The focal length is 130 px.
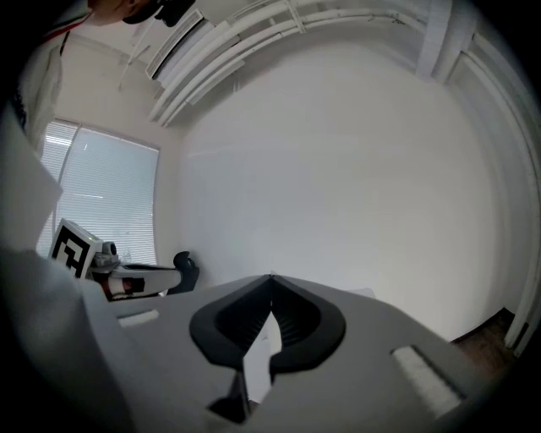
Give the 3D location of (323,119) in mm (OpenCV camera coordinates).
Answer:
(303, -575, 641)

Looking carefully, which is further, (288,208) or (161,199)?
(161,199)

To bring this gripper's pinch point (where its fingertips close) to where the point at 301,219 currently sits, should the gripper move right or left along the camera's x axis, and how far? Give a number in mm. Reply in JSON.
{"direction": "right", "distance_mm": 159}

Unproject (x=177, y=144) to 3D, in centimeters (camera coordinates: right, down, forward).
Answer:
(-131.2, -95.5, 136.0)

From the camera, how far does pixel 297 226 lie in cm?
68.8

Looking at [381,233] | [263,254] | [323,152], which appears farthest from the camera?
[263,254]

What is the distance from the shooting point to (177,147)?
1.368 meters

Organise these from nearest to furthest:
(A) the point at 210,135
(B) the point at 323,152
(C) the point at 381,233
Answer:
(C) the point at 381,233 → (B) the point at 323,152 → (A) the point at 210,135

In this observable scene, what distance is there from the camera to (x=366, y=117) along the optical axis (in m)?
0.527

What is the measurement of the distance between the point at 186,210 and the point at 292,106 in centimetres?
136.7

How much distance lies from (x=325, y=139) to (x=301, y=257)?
0.684m

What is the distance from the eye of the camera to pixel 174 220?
1.242 m

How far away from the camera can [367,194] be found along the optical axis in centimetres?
53.8

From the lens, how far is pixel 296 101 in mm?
722

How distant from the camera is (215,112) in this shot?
1.139 meters

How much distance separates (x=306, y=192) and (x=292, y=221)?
17.5 centimetres

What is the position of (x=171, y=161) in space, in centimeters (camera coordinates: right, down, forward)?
(-130.3, -67.7, 129.5)

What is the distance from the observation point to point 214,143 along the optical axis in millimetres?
1071

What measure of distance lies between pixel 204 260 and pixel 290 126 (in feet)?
4.131

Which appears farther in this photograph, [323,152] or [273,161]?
[273,161]

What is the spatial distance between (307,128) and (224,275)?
118.8 cm

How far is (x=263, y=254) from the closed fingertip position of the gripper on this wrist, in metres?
0.696

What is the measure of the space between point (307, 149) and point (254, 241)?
2.144 ft

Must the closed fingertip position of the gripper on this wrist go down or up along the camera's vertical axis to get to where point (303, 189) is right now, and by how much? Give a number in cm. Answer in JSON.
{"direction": "up", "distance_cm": 18.7}

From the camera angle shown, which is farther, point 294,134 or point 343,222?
point 294,134

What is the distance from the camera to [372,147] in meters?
0.523

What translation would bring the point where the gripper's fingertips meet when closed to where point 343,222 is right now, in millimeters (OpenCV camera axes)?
(355, -10, 478)
